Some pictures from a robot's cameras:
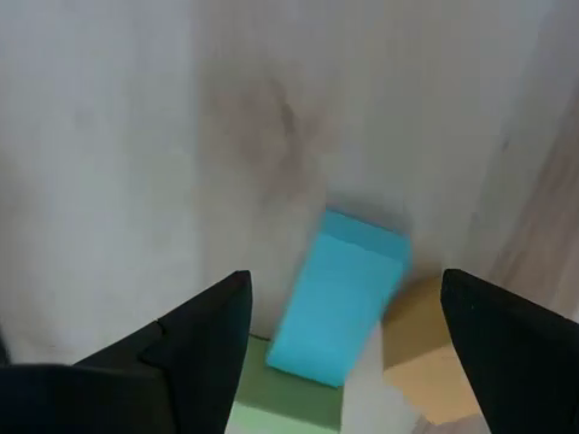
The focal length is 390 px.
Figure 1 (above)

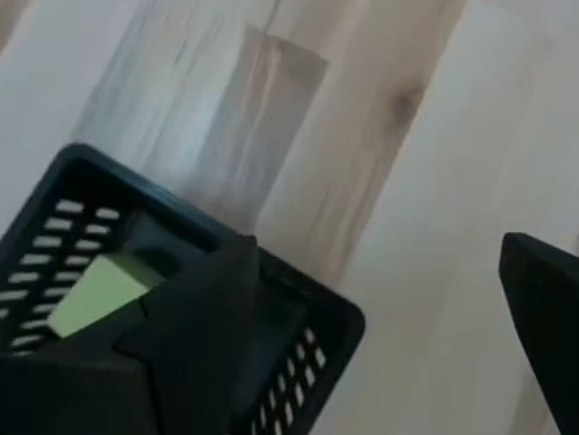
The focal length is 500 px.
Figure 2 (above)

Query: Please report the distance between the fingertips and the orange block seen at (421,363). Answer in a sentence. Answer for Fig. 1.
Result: The Euclidean distance from the gripper fingertips to the orange block seen at (421,363) is 30 millimetres.
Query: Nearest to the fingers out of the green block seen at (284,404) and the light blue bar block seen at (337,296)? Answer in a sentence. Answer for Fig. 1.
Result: From the fingertips, the nearer of the green block seen at (284,404) and the light blue bar block seen at (337,296) is the light blue bar block.
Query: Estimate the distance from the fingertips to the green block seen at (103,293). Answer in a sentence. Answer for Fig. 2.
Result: Distance from the claw tips to the green block seen at (103,293) is estimated at 113 millimetres.
